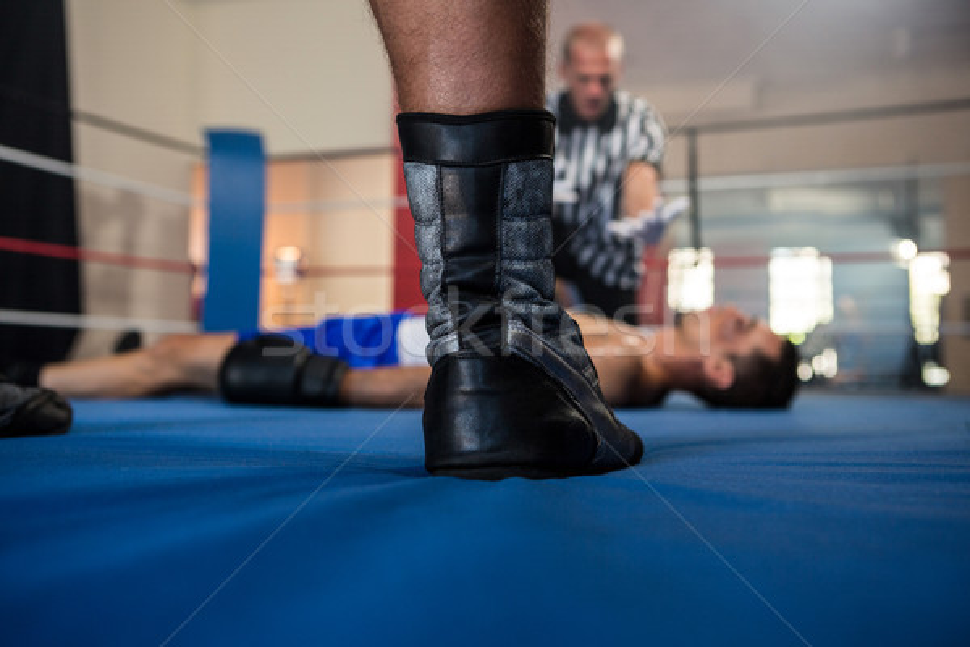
How far from the referee located at (602,172) is point (634,138) (metres)? Number only. Answer: 0.15
Point (403,392) further away than the referee? Answer: No
From the camera's point of view, is point (131,266) or point (634,138) farther away? Answer: point (131,266)
what is distance of point (476,49) to the camera
Report lengths in metres. Number only. Answer: 1.02
